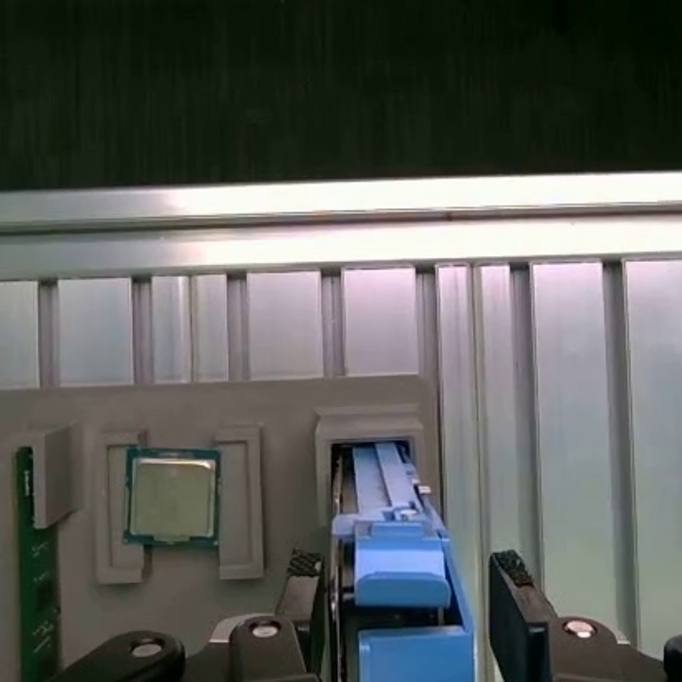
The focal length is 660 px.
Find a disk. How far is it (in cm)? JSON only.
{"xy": [401, 596], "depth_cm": 11.5}
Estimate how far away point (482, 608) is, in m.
0.271
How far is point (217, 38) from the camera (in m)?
1.060
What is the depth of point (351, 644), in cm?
11.9
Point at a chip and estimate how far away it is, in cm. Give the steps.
Pixel: (172, 494)
Edge pixels: (172, 449), (172, 545)
Apparent size = 545 - 449 = 96 px
Physical size ~ 3.7 cm
Depth = focal length * physical size / apparent size = 660 * 3.7 / 96 = 25.4 cm
